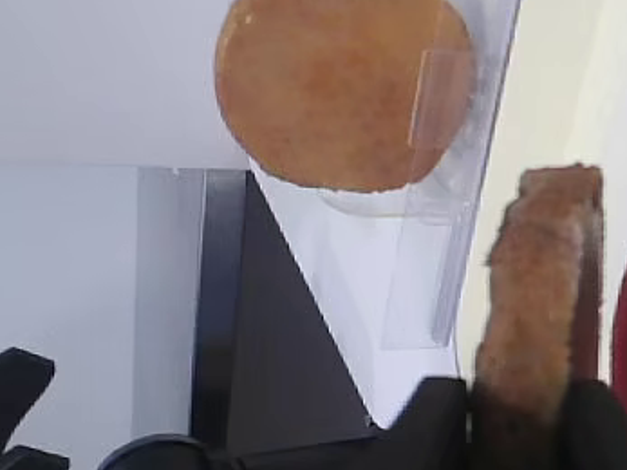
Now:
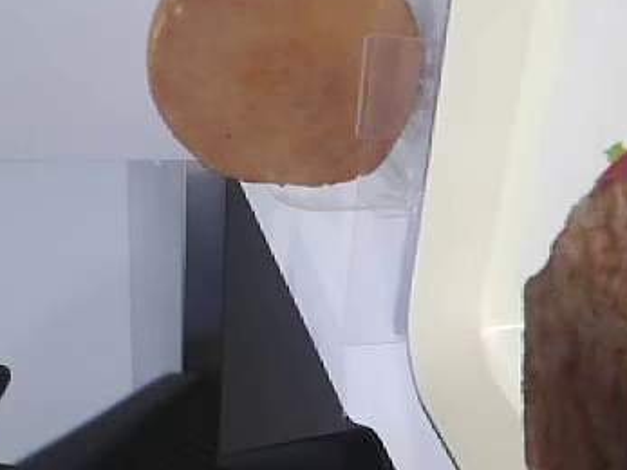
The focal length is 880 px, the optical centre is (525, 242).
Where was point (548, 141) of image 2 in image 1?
[605, 154]
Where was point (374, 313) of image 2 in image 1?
[414, 319]
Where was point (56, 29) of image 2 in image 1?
[88, 37]
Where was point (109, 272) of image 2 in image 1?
[116, 279]
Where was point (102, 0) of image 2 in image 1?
[134, 10]
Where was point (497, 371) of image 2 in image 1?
hidden
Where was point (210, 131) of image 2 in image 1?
[270, 136]
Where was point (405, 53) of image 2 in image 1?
[459, 68]
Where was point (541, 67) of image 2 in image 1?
[600, 84]
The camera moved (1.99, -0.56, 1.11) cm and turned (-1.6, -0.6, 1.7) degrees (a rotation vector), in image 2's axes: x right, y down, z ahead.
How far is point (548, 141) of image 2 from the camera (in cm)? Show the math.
Match in image 1: (605, 154)
Lens distortion: small
Corrected for the turn = (605, 154) rotated by (1.6, 0.6, -1.7) degrees = (612, 127)
Parallax in x = 612 - 548 = 64 px
Pixels from centre = 612 - 525 = 87 px
Depth = (focal length * move right - pixels from centre * move ahead) / parallax = (880 * 1.99 - 87 * 1.11) / 64 = (1751.2 - 96.57) / 64 = 1654.63 / 64 = 25.9 cm
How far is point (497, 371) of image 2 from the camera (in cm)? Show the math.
Match in image 1: hidden, so can't triangulate
Depth by eye ~ 30.3 cm
